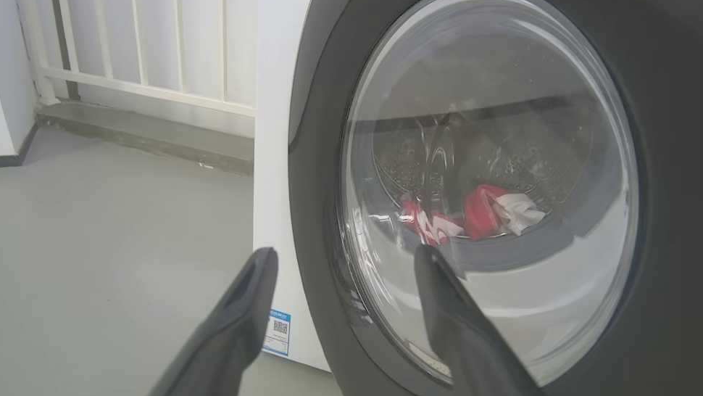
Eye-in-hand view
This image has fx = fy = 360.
The range offset of the white railing at (135, 19) beyond point (137, 232) is 0.32 meters.
Measured from the camera, point (136, 288) is 0.83 meters away.
The picture puts point (104, 170) at a depth of 1.40 meters.
The z-distance from the camera to point (206, 191) is 1.33 meters.
Measured from the camera, point (185, 40) is 1.36 meters away.
